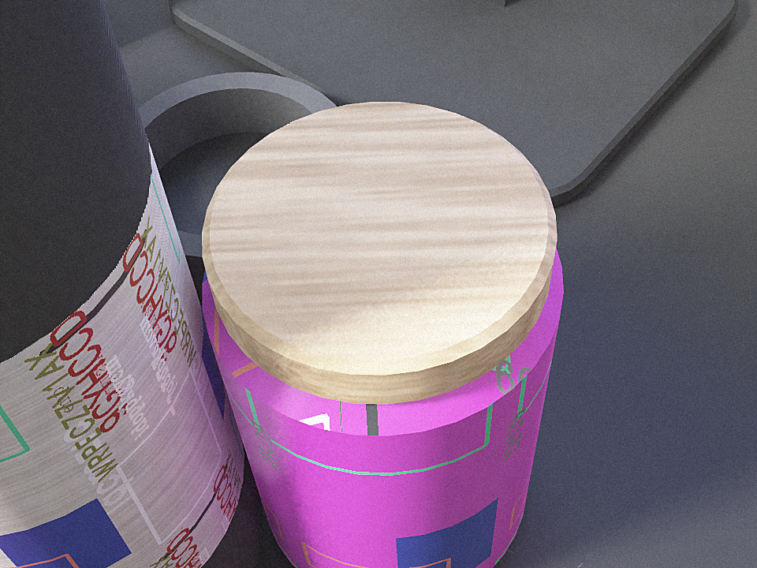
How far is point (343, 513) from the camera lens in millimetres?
233

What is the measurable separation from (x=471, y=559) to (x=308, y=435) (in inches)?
3.38

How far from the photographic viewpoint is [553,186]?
0.371 m

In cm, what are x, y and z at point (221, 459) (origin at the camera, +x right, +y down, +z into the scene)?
(-3.9, 4.4, 24.5)

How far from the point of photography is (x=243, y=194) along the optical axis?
0.213 m

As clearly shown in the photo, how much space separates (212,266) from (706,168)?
0.821 feet

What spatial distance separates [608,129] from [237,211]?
22.0cm

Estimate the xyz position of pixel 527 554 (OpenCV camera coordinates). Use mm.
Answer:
(45, 81, 296)

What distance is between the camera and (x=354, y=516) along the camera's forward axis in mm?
232

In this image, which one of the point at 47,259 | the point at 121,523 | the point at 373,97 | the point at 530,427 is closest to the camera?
the point at 47,259

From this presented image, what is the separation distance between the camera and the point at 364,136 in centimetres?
22.2

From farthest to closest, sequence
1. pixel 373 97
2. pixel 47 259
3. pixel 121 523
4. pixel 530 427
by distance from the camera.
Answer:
pixel 373 97
pixel 530 427
pixel 121 523
pixel 47 259

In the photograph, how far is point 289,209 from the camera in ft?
0.688

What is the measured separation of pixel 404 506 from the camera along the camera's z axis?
8.93 inches

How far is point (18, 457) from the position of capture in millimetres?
178

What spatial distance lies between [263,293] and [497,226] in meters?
0.050

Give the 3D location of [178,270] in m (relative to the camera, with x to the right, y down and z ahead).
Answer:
(-0.041, -0.003, 0.202)

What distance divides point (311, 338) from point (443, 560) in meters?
0.097

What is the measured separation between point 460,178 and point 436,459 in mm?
61

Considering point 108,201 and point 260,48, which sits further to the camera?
point 260,48

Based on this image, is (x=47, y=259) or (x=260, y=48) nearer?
(x=47, y=259)

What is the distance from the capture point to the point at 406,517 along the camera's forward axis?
0.232 m

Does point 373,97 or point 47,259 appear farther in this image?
point 373,97
